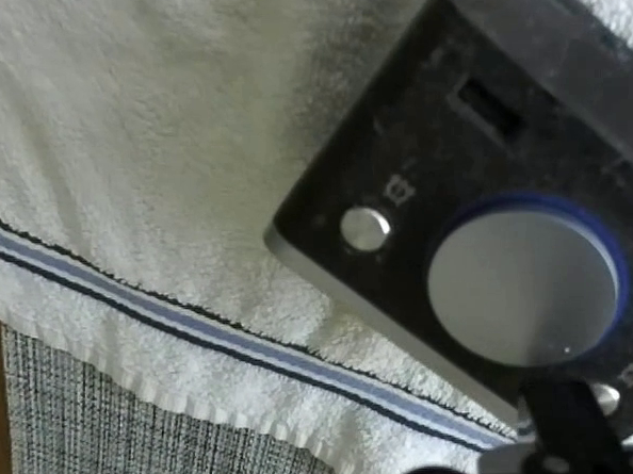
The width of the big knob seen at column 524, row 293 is 3.9 centimeters.
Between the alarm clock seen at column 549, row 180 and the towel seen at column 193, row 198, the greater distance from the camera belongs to the towel.
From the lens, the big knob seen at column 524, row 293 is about 15.9 centimeters away.
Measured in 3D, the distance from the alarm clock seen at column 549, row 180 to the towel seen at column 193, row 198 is 13.5 centimeters.
